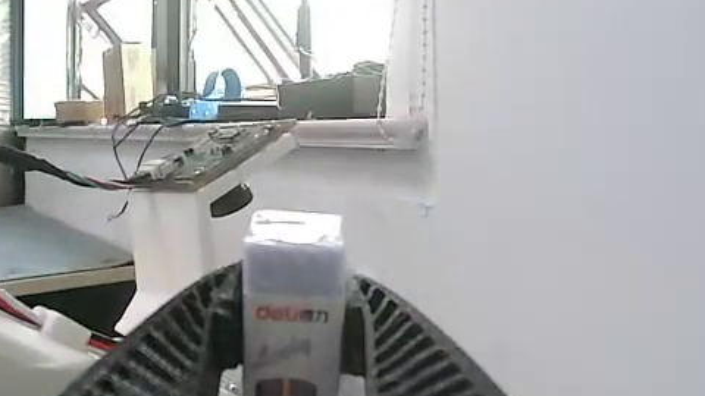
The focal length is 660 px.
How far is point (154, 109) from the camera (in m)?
1.270
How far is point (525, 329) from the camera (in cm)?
60.1
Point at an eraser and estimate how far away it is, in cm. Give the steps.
Pixel: (290, 383)
Opposite edges: (244, 355), (341, 356)
Apparent size = √((341 - 244)² + (356 - 355)²) = 97 px
Actual size ≈ 1.7 cm
Depth = focal length × actual size / apparent size = 660 × 1.7 / 97 = 11.6 cm
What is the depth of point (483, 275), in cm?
63.7
